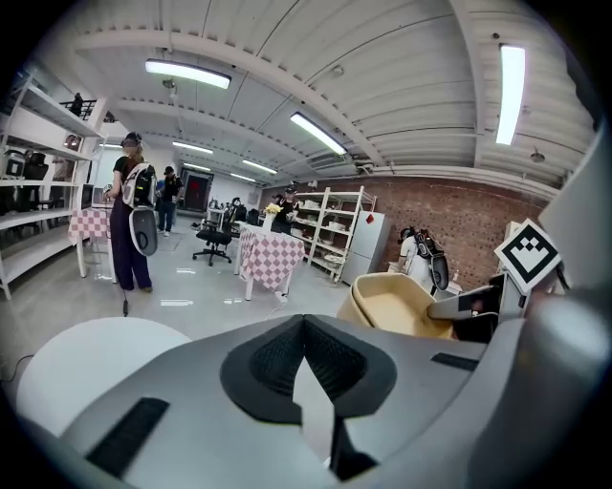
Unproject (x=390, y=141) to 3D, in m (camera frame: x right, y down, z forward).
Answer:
(1.567, -1.899, 1.992)

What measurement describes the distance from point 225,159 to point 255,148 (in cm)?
170.1

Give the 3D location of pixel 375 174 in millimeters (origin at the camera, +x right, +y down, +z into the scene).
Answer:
(1546, -1574, 2688)

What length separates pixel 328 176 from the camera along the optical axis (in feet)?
12.80

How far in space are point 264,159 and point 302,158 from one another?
1.51 metres

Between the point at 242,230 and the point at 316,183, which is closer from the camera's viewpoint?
the point at 242,230

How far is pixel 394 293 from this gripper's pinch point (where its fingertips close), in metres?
0.19

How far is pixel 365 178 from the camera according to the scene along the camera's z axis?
3.08m

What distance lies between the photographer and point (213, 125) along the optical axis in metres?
2.19

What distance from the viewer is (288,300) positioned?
174.5 cm

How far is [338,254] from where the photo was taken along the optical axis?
10.386 feet

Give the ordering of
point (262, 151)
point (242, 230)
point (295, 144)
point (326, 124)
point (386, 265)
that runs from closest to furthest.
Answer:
1. point (242, 230)
2. point (326, 124)
3. point (386, 265)
4. point (295, 144)
5. point (262, 151)

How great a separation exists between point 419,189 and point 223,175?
6.08 metres

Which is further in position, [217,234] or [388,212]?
[388,212]

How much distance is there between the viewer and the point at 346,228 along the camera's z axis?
3.22 m

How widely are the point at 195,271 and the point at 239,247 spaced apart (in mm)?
724

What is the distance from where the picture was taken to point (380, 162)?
102.24 inches

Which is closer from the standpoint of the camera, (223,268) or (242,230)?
(242,230)

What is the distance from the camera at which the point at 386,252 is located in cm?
262.5

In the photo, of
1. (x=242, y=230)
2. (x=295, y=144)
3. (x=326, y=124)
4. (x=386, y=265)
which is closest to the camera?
(x=242, y=230)

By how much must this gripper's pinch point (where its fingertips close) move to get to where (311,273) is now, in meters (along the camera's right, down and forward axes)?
(0.165, 0.483, 2.825)

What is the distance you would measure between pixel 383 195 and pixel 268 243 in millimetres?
2682

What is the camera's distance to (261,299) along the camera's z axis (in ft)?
5.27

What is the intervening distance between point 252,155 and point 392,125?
3983mm

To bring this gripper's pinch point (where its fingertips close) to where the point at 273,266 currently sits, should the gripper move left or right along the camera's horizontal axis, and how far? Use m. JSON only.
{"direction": "left", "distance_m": 0.326}

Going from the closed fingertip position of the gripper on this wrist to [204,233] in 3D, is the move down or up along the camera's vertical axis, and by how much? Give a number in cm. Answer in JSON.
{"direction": "up", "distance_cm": 28.0}

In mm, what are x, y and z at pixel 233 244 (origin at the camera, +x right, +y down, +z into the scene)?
(-1794, -98, 3532)
